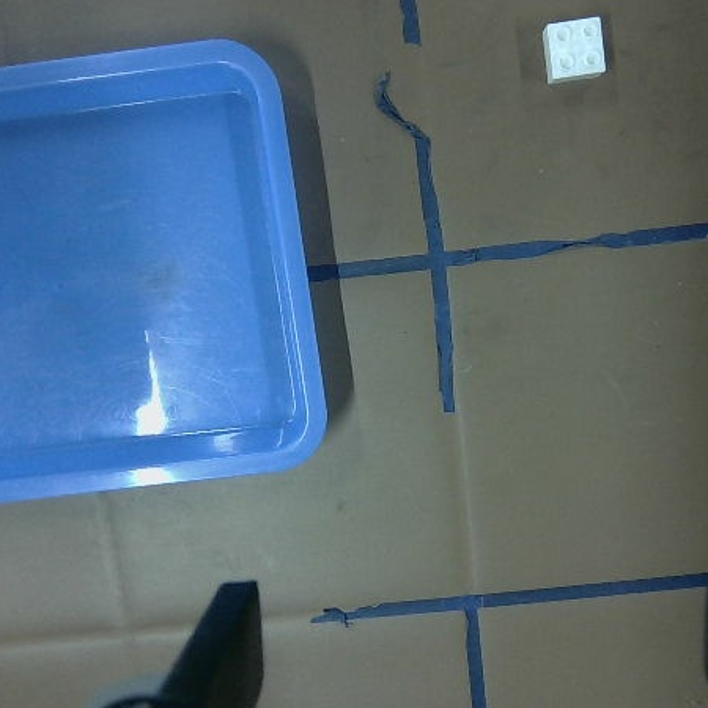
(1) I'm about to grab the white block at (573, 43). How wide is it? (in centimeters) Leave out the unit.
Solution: 3.5
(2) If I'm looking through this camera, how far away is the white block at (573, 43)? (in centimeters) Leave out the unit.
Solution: 43.3
